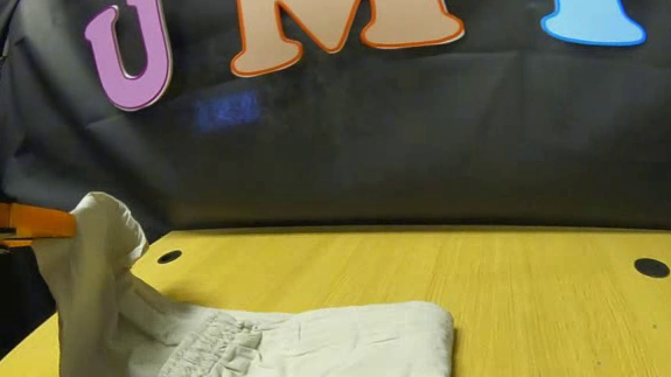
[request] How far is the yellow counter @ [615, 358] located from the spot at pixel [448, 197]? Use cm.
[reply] Roughly 40.7 cm in a straight line.
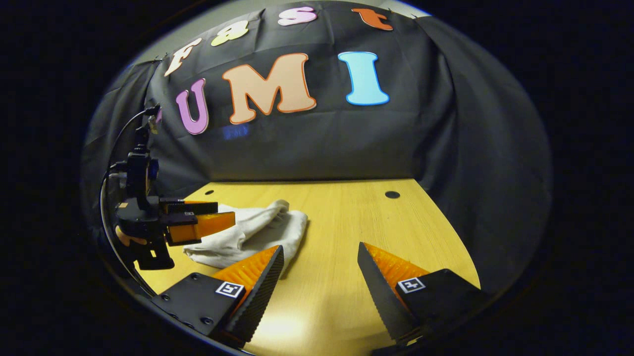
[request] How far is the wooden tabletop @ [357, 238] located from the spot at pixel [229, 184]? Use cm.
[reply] Roughly 78.9 cm in a straight line.
